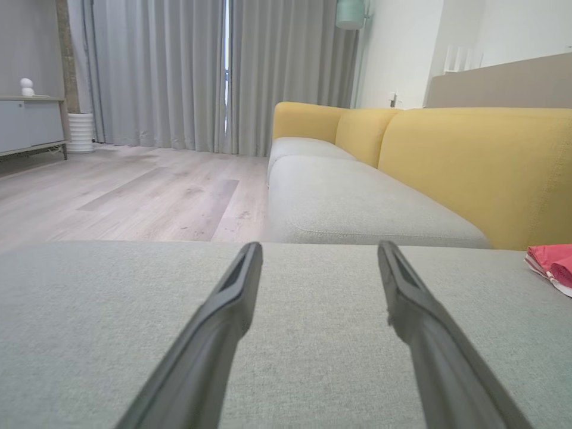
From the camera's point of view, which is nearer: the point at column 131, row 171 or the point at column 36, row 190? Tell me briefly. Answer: The point at column 36, row 190 is closest.
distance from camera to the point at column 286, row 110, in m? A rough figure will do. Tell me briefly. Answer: Its depth is about 2.8 metres.
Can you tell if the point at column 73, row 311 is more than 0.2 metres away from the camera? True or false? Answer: True
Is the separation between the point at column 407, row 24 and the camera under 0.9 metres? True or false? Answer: False
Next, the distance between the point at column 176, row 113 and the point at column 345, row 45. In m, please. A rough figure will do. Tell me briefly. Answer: Looks like 2.1 metres.
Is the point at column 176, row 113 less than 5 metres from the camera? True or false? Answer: True
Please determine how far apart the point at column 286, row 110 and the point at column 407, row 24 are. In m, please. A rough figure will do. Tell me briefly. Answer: Around 1.2 metres, point to point.
